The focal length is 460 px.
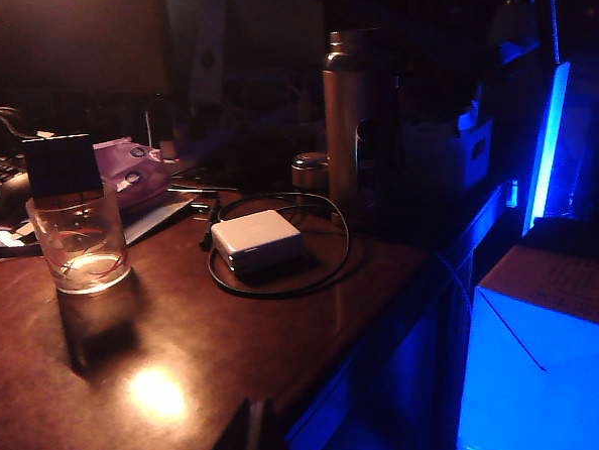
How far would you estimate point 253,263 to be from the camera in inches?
18.00

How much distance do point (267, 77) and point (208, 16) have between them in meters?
0.23

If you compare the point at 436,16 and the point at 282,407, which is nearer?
the point at 282,407

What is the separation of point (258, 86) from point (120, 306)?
984 millimetres

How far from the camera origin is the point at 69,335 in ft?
1.28

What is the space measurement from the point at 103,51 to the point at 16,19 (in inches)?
11.29

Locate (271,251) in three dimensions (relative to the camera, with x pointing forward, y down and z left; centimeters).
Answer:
(46.3, 2.7, 2.8)

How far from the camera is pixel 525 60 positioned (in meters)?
0.68

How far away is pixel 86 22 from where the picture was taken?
2.548 ft

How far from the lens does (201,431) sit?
11.25 inches

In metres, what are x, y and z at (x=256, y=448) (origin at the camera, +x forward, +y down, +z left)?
(0.084, 0.041, 0.008)

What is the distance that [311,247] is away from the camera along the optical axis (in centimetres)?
50.3

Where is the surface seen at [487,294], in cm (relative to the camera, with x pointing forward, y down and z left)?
(35.4, 5.3, -14.5)

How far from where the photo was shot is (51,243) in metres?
0.43

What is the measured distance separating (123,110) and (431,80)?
0.63 metres

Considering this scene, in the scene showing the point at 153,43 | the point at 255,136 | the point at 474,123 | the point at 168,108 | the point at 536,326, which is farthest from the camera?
the point at 255,136

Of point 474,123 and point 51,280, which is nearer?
point 51,280

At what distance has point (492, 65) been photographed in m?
0.65

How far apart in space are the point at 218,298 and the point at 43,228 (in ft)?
0.56

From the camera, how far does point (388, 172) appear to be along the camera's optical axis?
1.690 feet

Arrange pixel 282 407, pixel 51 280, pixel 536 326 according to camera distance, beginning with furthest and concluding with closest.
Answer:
1. pixel 51 280
2. pixel 536 326
3. pixel 282 407

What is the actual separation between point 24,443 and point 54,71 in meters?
0.80

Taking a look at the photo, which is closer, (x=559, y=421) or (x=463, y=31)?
(x=559, y=421)
